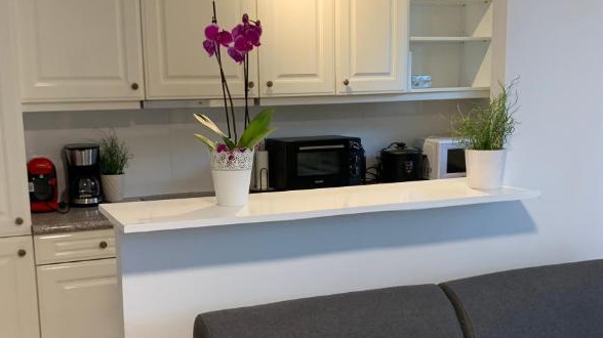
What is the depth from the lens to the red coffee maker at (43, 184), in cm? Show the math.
Edges: (40, 156), (44, 212)
True size across the view ≈ 27.7 cm
Apparent size = sqrt((44 - 40)^2 + (212 - 156)^2) = 56 px
Focal length ≈ 780 px
Distance from the camera = focal length * true size / apparent size = 780 * 27.7 / 56 = 385.8 cm
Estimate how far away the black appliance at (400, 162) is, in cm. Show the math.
Edges: (377, 164), (424, 164)
True size across the view ≈ 27.0 cm
Apparent size = 424 - 377 = 47 px
Distance from the camera = focal length * true size / apparent size = 780 * 27.0 / 47 = 448.1 cm
